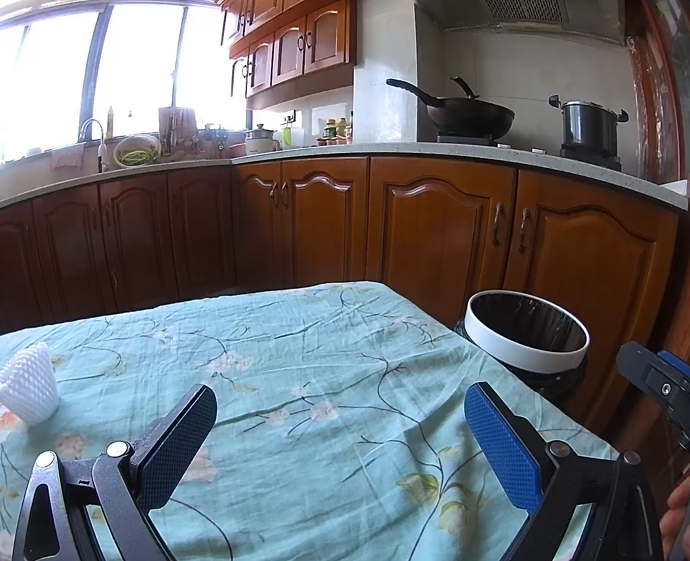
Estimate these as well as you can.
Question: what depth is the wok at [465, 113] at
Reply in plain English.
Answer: Looking through the camera, the wok at [465, 113] is about 80.0 cm away.

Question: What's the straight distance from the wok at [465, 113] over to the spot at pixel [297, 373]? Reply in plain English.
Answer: A string stretched from the wok at [465, 113] to the spot at pixel [297, 373] would measure 90.7 cm.

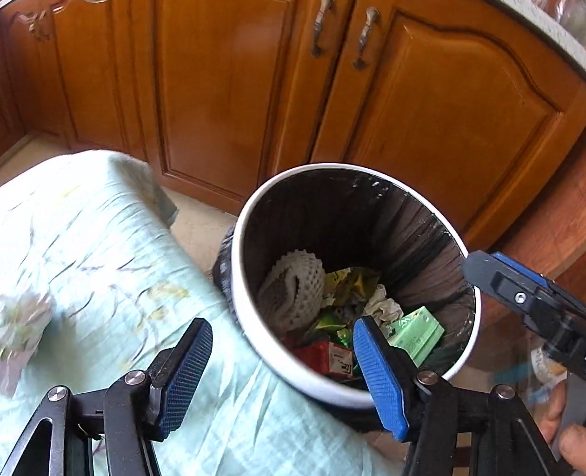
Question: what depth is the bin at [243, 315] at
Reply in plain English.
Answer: Looking through the camera, the bin at [243, 315] is about 16.5 cm away.

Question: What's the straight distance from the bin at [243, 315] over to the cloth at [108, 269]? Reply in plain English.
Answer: A string stretched from the bin at [243, 315] to the cloth at [108, 269] would measure 10.7 cm.

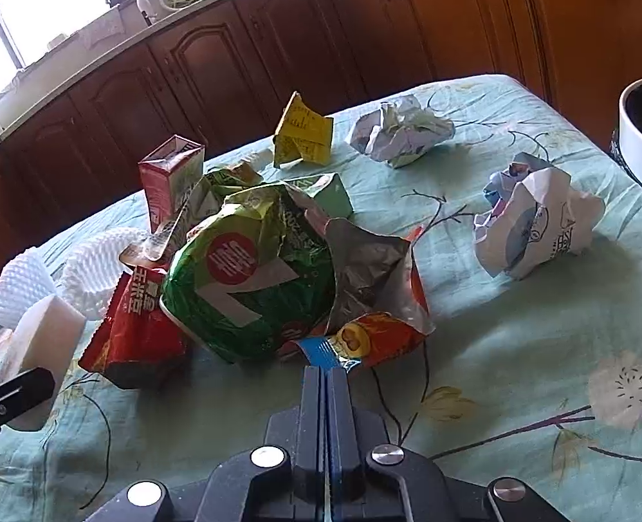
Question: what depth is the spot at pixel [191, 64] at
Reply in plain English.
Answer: Looking through the camera, the spot at pixel [191, 64] is about 127.4 cm away.

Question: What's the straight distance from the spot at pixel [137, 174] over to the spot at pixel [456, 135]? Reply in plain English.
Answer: A string stretched from the spot at pixel [137, 174] to the spot at pixel [456, 135] would measure 139.7 cm.

